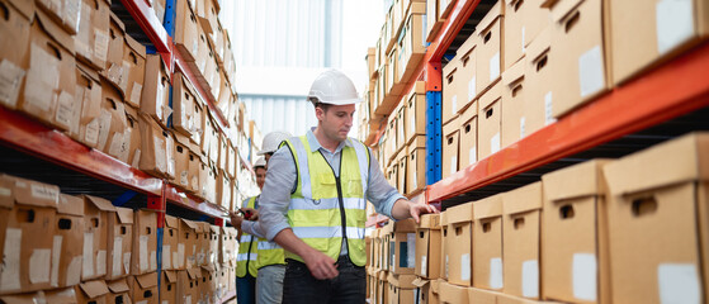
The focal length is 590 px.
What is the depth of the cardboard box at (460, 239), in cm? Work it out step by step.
Opposite edges: (458, 205), (458, 285)
Real size ≈ 32.8 cm
Apparent size = 285 − 205 = 80 px
Depth = focal length × real size / apparent size = 590 × 32.8 / 80 = 241.9 cm
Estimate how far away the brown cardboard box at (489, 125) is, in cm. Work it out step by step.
Opposite edges: (499, 81), (480, 160)
Real size ≈ 33.0 cm
Apparent size = √((499 − 480)² + (160 − 81)²) = 81 px
Depth = focal length × real size / apparent size = 590 × 33.0 / 81 = 240.4 cm
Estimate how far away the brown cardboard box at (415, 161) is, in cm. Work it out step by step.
Opposite edges: (416, 136), (415, 193)
Real size ≈ 33.0 cm
Apparent size = √((416 − 415)² + (193 − 136)²) = 57 px
Depth = focal length × real size / apparent size = 590 × 33.0 / 57 = 341.6 cm
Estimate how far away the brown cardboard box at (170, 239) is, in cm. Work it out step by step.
Opposite edges: (171, 216), (169, 269)
Real size ≈ 36.0 cm
Apparent size = √((171 − 169)² + (269 − 216)²) = 53 px
Depth = focal length × real size / apparent size = 590 × 36.0 / 53 = 400.8 cm
